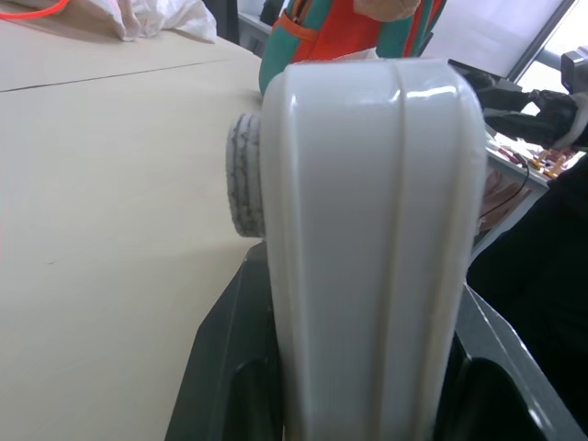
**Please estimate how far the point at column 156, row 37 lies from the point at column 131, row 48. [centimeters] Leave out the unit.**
9.8

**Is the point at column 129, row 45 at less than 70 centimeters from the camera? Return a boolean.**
True

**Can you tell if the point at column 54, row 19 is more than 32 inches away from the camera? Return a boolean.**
False

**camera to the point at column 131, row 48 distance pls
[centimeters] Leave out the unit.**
41.1

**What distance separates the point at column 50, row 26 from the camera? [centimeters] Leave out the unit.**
36.2

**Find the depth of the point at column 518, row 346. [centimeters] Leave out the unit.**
6.4

